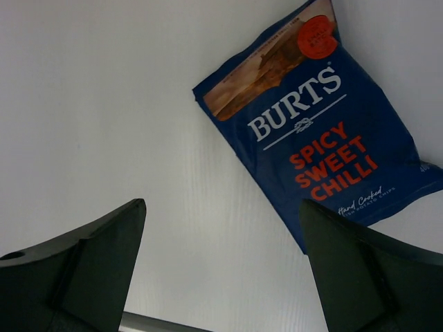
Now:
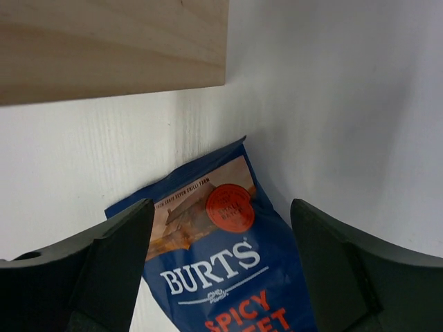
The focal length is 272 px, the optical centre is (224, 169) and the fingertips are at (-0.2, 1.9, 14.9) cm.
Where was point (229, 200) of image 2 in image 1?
[317, 28]
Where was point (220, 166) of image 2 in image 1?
[309, 4]
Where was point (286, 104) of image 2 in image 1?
out of view
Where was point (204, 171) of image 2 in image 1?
[294, 15]
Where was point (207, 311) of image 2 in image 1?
[292, 146]
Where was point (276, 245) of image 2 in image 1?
[354, 71]
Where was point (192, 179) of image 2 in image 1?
[283, 25]
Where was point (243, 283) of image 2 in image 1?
[326, 110]
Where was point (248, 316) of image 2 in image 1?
[328, 146]
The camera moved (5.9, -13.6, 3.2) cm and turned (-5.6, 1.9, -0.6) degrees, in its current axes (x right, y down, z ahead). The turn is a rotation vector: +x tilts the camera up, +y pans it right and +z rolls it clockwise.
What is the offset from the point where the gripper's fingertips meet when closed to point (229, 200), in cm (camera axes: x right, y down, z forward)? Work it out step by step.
In image 1: (317, 28)
Lens distortion: small
Corrected for the turn = (317, 28) rotated by (5.6, -1.9, 0.6) degrees = (314, -5)
Disparity in y = -5 - 200 = -205 px
Pixels from centre = -5 - 169 = -174 px
Depth = (focal length × move down - pixels from centre × move ahead) / disparity = (272 × (-13.6) - (-174) × 3.2) / (-205) = (-3699.2 - (-556.8)) / (-205) = -3142.4 / (-205) = 15.3 cm
Right of the camera = (x - centre x) × depth / focal length = (229 - 224) × 15.3 / 272 = 0.3 cm
Down from the camera = (y - centre y) × depth / focal length = (200 - 169) × 15.3 / 272 = 1.7 cm
Offset = (right, down, depth) - fingertips = (0.3, 1.7, 15.3) - (-0.2, 1.9, 14.9) = (0.5, -0.2, 0.4) cm
Between the fingers? yes
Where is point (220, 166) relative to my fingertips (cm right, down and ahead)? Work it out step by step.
In image 1: (309, 4)
Lens distortion: small
Corrected for the turn = (309, 4) rotated by (5.6, -1.9, 0.6) degrees = (307, -32)
Disparity in y = -32 - 166 = -198 px
Pixels from centre = -32 - 169 = -201 px
Depth = (focal length × move down - pixels from centre × move ahead) / disparity = (272 × (-13.6) - (-201) × 3.2) / (-198) = (-3699.2 - (-643.2)) / (-198) = -3056 / (-198) = 15.4 cm
Right of the camera = (x - centre x) × depth / focal length = (220 - 224) × 15.4 / 272 = -0.2 cm
Down from the camera = (y - centre y) × depth / focal length = (166 - 169) × 15.4 / 272 = -0.2 cm
Offset = (right, down, depth) - fingertips = (-0.2, -0.2, 15.4) - (-0.2, 1.9, 14.9) = (0.0, -2.1, 0.5) cm
Between the fingers? no
